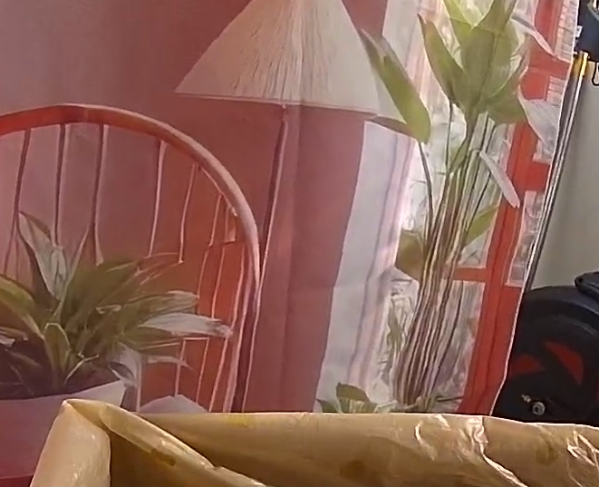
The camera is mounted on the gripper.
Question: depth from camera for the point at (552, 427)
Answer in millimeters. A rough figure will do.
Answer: Around 281 mm

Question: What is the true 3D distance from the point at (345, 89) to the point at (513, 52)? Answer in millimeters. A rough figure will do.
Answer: Around 285 mm

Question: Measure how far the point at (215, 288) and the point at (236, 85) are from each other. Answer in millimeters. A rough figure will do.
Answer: Around 193 mm

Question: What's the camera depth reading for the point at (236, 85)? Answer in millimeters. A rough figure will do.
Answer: Around 595 mm

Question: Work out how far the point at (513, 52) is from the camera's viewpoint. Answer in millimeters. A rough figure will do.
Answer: Around 821 mm

